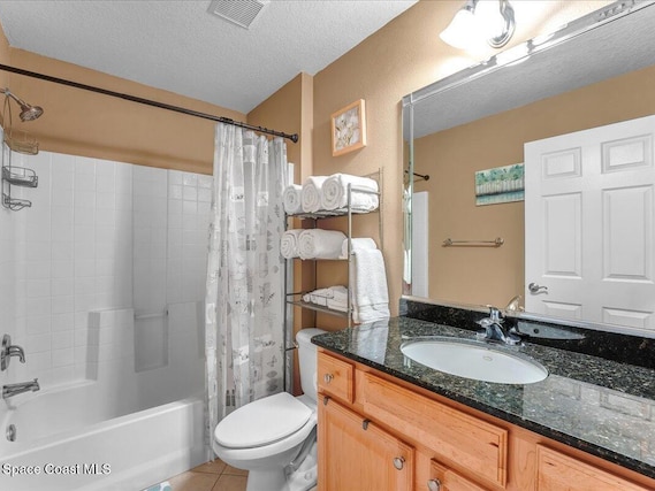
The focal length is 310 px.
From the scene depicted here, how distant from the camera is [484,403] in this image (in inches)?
26.4

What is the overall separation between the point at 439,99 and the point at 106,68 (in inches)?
81.9

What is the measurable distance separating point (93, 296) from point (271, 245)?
4.11 feet

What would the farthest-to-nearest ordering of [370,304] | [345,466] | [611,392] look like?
1. [370,304]
2. [345,466]
3. [611,392]

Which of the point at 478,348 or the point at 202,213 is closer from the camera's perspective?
the point at 478,348

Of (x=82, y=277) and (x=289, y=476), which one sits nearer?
(x=289, y=476)

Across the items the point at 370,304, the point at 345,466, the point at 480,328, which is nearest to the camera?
the point at 345,466

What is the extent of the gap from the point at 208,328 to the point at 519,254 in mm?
1541

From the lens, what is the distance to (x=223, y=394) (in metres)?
1.77

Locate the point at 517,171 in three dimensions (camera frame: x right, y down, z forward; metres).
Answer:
(0.69, -0.27, 1.14)

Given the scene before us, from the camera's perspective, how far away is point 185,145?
2405 millimetres

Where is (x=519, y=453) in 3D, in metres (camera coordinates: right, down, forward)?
(0.39, 0.42, 0.63)

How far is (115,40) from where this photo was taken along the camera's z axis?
1714 millimetres

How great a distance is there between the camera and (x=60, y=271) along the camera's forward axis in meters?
1.94

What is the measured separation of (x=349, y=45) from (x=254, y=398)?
2149 millimetres

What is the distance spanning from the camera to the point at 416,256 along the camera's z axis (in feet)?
4.85

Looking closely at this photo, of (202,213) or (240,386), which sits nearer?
(240,386)

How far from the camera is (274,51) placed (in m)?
1.80

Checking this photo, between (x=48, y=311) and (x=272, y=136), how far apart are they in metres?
1.79

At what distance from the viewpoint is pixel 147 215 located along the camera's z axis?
2.26m

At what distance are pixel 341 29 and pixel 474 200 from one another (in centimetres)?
115

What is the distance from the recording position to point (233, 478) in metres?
1.65

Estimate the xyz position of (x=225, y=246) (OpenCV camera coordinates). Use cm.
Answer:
(-59, 1, 179)
